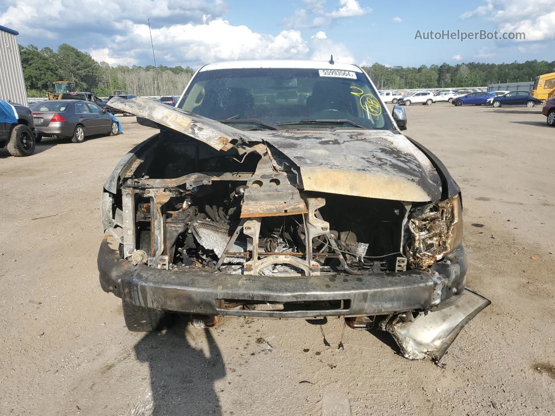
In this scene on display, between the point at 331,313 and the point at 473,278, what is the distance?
2.14 m

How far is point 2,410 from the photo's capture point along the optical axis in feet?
6.82

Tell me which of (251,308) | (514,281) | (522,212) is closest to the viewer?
(251,308)

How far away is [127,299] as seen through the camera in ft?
7.11

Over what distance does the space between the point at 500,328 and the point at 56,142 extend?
14.4m

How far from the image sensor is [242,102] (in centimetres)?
358

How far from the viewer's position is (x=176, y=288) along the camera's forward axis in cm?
204

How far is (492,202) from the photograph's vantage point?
5902mm

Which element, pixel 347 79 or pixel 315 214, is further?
pixel 347 79

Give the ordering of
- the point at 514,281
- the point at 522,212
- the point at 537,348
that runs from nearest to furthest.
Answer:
1. the point at 537,348
2. the point at 514,281
3. the point at 522,212

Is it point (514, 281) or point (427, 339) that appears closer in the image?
point (427, 339)

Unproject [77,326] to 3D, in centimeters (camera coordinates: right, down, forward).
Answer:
(-149, 88, 287)

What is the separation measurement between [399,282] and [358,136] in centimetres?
129

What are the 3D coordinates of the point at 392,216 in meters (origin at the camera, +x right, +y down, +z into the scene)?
(0.78, 0.06, 2.60)

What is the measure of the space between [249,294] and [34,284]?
250 centimetres

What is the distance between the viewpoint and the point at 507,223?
5.00 metres

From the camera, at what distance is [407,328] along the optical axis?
2.52 metres

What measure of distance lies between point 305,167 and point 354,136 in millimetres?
910

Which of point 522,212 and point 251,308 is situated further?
point 522,212

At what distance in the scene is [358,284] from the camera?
6.73 feet

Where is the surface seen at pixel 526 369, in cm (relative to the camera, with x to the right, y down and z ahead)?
(157, 102, 242)

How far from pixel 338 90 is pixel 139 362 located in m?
2.87

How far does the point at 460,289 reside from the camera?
2.28 metres
